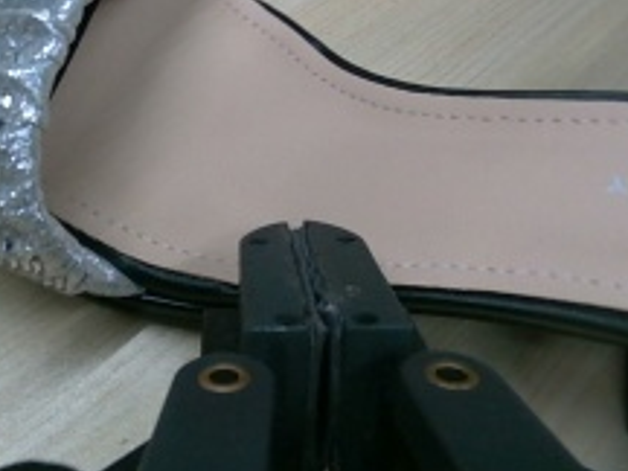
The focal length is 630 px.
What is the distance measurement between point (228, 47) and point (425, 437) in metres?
0.11

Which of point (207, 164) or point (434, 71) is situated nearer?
point (207, 164)

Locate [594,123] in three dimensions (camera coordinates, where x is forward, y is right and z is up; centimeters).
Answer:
(13.0, 5.5, 2.2)

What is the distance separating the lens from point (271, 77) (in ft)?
0.48

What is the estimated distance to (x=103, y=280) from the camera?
0.12 meters

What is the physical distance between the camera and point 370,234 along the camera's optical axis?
11.0 cm

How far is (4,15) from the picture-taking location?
0.324 ft

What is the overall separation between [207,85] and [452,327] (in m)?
0.07

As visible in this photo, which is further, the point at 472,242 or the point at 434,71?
the point at 434,71

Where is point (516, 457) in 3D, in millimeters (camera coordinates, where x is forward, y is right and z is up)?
(60, 18, -20)

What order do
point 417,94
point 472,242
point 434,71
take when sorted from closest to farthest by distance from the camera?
point 472,242 < point 417,94 < point 434,71

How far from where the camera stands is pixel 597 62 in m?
0.19

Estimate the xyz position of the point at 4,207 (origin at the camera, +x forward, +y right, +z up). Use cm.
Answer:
(9.7, -5.0, 0.4)

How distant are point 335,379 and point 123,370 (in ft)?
0.18

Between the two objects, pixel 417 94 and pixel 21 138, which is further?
pixel 417 94

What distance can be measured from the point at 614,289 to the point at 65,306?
101 mm

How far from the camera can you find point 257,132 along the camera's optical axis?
0.13 metres

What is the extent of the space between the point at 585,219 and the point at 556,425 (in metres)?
0.04

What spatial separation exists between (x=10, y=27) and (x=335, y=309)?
2.80 inches

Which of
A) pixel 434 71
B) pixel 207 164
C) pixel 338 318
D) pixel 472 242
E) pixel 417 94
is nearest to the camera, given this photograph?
pixel 338 318

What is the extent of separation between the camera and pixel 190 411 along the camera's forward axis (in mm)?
64

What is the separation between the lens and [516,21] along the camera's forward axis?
18.9 cm

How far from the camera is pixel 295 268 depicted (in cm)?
9.1
